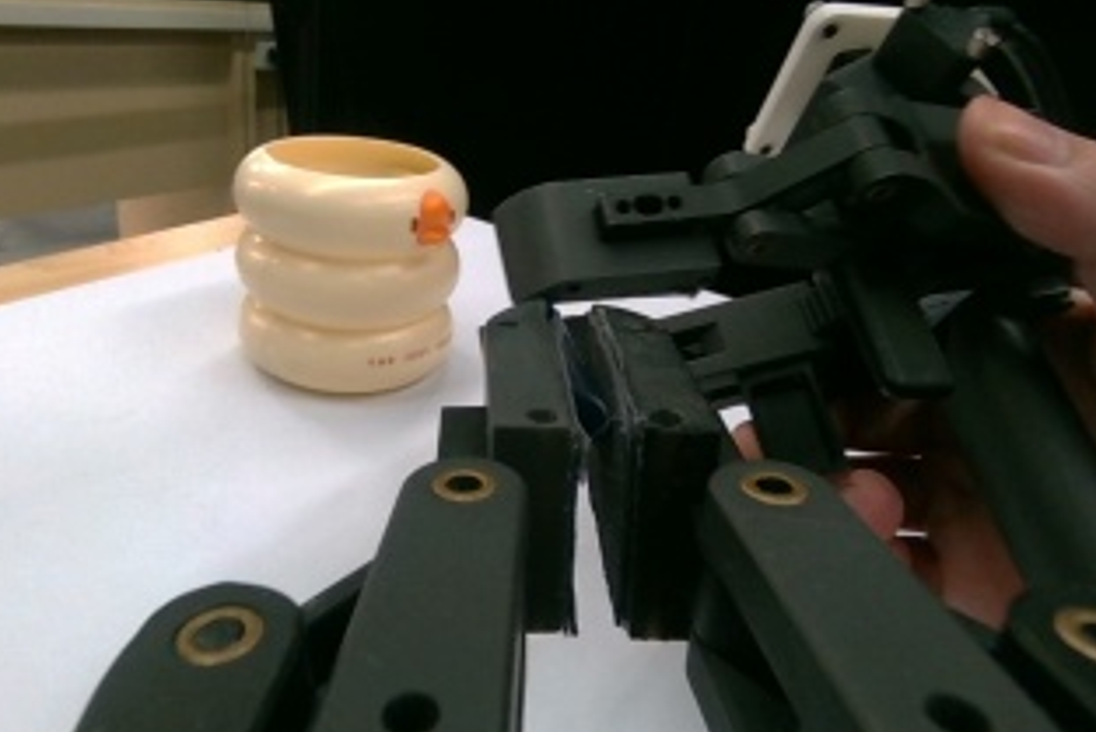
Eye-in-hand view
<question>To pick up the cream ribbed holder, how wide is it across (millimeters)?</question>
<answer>95 mm.</answer>
